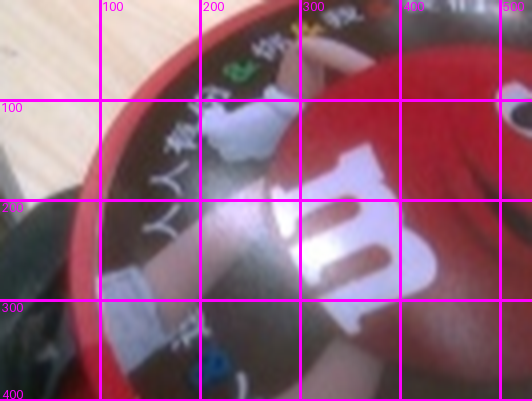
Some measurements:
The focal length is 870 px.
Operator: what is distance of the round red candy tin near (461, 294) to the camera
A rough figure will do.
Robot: 71 millimeters
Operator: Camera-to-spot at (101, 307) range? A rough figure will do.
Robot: 74 millimeters
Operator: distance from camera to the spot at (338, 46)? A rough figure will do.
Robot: 89 millimeters
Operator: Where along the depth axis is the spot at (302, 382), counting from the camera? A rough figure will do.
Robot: 68 millimeters
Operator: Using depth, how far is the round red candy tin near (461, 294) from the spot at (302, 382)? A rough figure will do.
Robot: 15 millimeters
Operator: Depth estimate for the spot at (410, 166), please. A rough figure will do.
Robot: 79 millimeters
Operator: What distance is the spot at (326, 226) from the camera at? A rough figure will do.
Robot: 76 millimeters
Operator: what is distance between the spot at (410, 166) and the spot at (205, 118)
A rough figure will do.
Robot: 20 millimeters
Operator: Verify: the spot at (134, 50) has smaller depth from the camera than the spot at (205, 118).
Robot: no
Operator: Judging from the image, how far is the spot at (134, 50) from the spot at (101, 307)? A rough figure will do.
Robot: 266 millimeters
